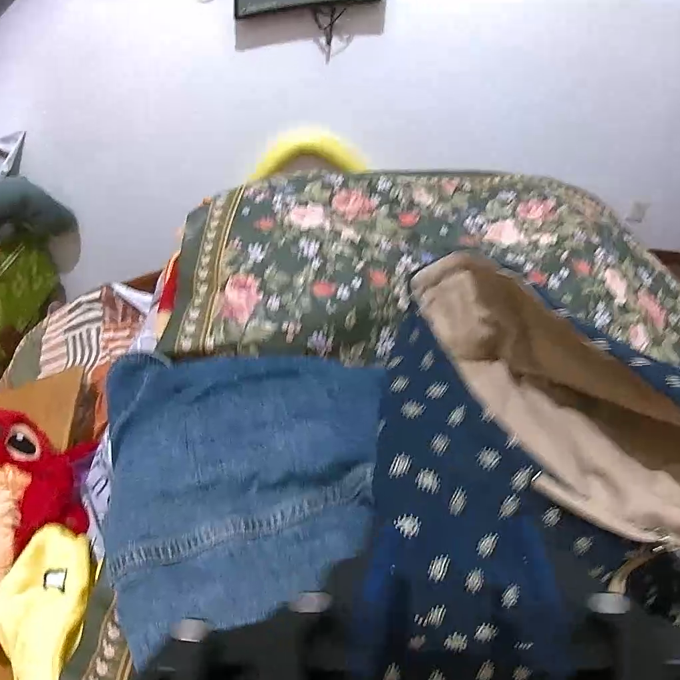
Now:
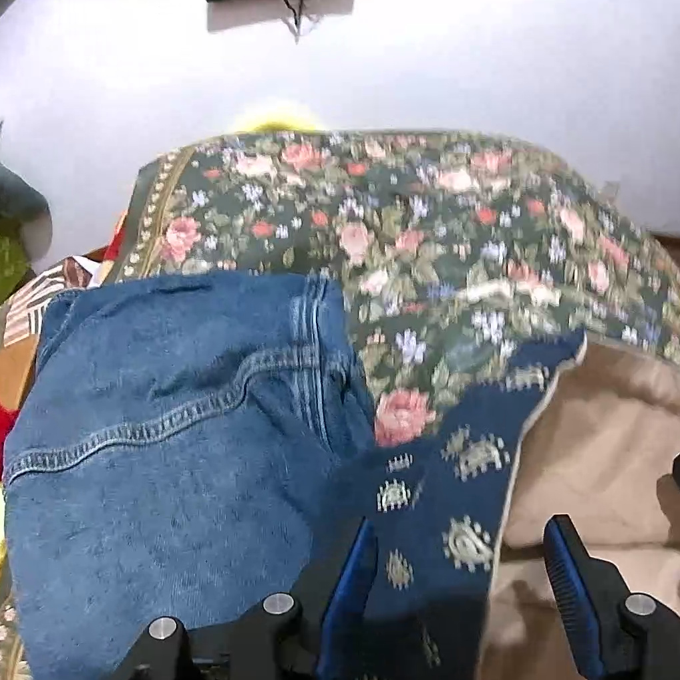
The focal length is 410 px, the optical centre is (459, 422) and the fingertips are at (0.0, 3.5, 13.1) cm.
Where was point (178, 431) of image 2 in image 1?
[292, 524]
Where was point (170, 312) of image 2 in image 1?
[262, 404]
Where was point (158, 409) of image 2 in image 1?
[267, 502]
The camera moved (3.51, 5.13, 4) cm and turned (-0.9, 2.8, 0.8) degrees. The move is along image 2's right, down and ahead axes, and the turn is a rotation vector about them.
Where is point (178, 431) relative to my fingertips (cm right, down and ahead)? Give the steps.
In image 1: (292, 524)
Lens distortion: too large to triangulate
Estimated depth ≈ 16.5 cm
Right of the camera ≈ -13.6 cm
Down from the camera ≈ 0.4 cm
Offset = (right, down, depth) - fingertips = (-13.6, 0.4, 16.5) - (0.0, 3.5, 13.1) = (-13.6, -3.1, 3.4) cm
Would the fingertips close on that exact spot? no
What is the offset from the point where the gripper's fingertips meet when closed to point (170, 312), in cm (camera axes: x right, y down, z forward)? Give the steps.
In image 1: (262, 404)
Lens distortion: too large to triangulate
Estimated depth ≈ 19.8 cm
Right of the camera ≈ -17.6 cm
Down from the camera ≈ -6.7 cm
Offset = (right, down, depth) - fingertips = (-17.6, -6.7, 19.8) - (0.0, 3.5, 13.1) = (-17.6, -10.2, 6.7) cm
Would the fingertips close on that exact spot? no
